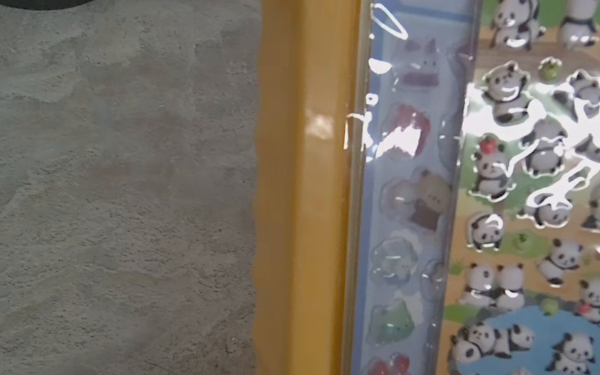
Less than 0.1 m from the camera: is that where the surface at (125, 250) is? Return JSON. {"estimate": false}
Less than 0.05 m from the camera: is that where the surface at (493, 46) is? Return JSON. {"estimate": false}
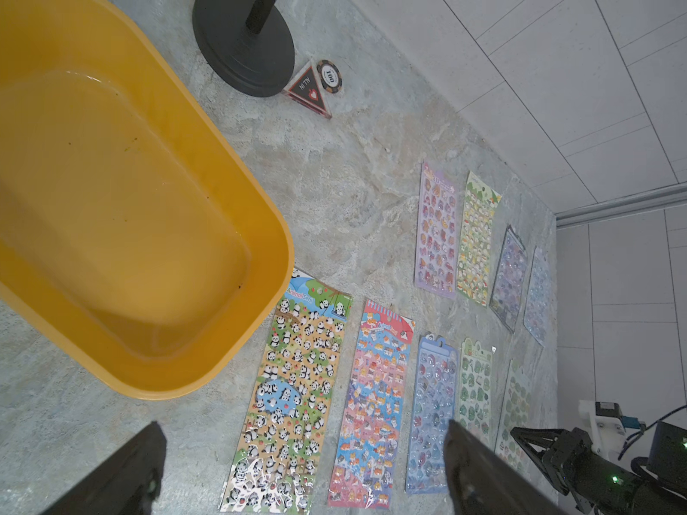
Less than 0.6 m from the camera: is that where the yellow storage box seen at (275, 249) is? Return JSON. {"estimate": true}
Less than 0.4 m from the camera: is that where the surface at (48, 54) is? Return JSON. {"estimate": true}
